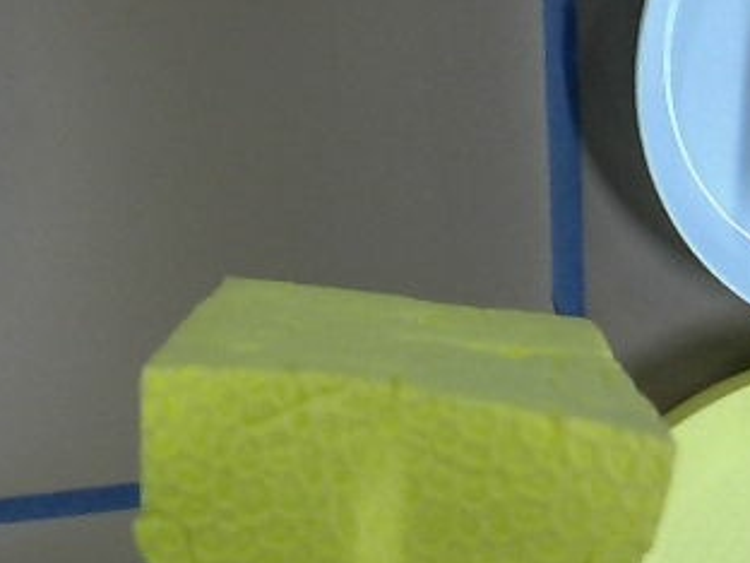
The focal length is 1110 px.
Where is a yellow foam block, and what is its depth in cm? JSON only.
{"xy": [405, 494], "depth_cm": 12.0}
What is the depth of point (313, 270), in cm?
34.7
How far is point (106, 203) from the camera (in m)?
0.339
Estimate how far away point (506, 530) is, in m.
0.119
